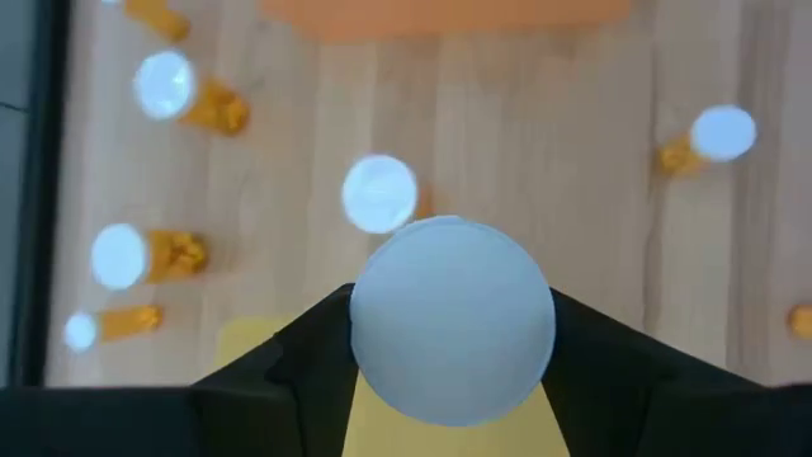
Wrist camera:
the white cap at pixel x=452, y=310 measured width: 0.04 metres
